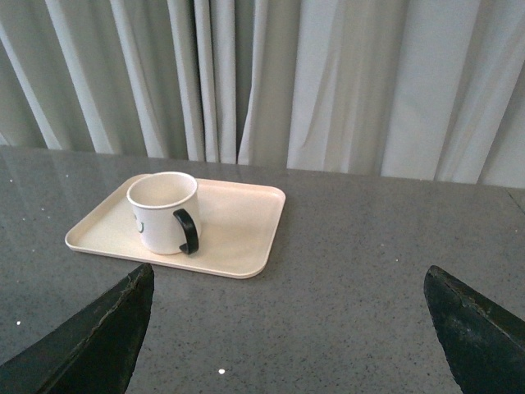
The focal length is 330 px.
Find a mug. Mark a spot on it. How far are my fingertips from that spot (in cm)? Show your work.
Where the fingertips would meet: pixel (288, 274), depth ≈ 10.0 cm
Mug: pixel (162, 197), depth ≈ 49.9 cm
Forward = object depth - fingertip depth = 49.9 - 10.0 = 39.9 cm
Right of the fingertips ≈ -16.1 cm
Down from the fingertips ≈ -2.8 cm
Straight-line distance = sqrt(forward^2 + right^2 + down^2) = sqrt(39.9^2 + (-16.1)^2 + (-2.8)^2) = 43.1 cm
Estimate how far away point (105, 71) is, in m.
0.69
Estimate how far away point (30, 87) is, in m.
0.71
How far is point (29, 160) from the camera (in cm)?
75.4
